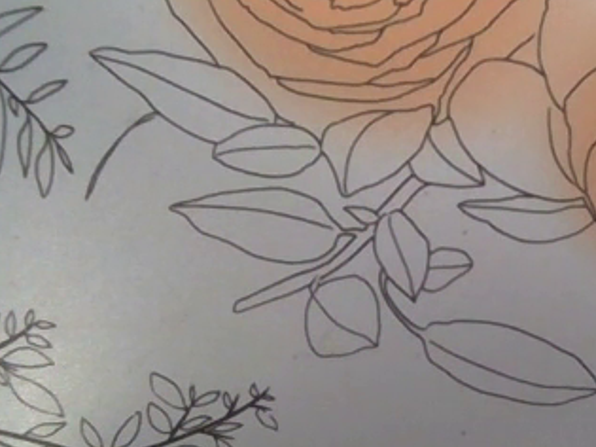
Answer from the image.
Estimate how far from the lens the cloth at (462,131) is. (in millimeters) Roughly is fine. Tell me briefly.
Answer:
Around 84 millimetres.
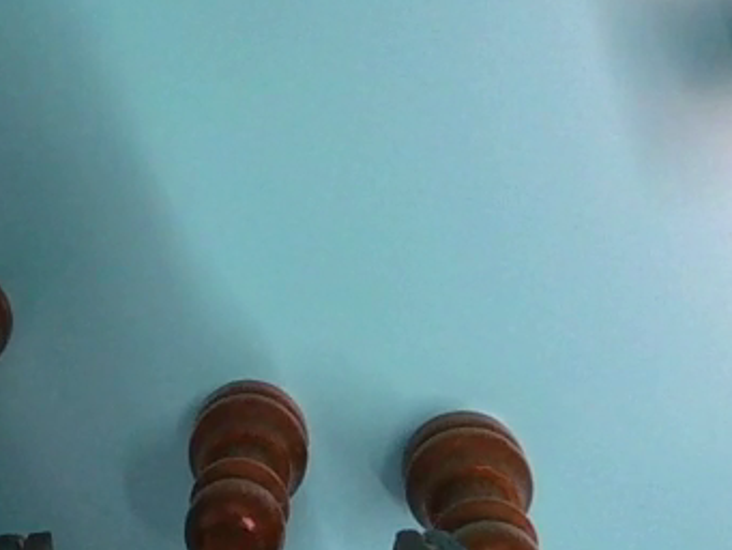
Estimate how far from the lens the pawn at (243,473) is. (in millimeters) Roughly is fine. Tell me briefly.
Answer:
Around 103 millimetres.
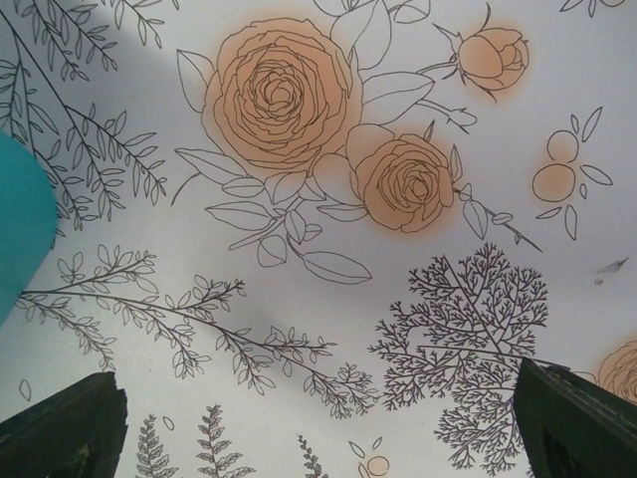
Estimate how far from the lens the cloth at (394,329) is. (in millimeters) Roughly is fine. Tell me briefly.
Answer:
Around 128 millimetres.
